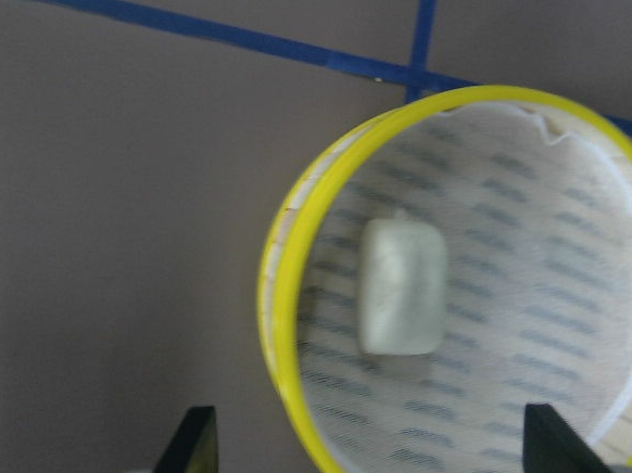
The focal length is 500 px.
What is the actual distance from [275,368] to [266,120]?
4.94 inches

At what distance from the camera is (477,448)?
278 millimetres

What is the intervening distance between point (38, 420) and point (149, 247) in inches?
3.82

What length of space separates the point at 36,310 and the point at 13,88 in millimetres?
103

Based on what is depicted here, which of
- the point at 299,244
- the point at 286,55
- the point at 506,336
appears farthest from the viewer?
the point at 506,336

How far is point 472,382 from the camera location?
11.06 inches

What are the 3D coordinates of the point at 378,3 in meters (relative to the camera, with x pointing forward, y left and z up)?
(0.274, -0.034, 0.128)

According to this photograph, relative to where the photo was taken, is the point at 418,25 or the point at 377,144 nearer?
the point at 377,144

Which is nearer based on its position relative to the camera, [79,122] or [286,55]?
[79,122]

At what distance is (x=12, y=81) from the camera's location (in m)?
0.23

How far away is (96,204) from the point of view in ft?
0.80

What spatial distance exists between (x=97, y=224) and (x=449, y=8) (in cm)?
22.5

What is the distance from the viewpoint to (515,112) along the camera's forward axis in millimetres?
254

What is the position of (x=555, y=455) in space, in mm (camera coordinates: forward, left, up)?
(124, -60, -55)

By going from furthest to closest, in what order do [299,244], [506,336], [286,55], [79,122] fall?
1. [506,336]
2. [286,55]
3. [79,122]
4. [299,244]

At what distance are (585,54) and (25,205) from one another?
0.33m

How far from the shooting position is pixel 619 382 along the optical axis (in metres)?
0.27

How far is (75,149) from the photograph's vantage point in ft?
0.79

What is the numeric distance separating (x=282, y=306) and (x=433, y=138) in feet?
0.39

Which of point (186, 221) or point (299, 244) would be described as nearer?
point (299, 244)

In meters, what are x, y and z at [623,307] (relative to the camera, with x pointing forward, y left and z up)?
(0.277, -0.173, -0.040)

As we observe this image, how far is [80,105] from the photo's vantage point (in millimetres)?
239

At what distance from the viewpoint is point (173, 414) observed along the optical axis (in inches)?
10.25
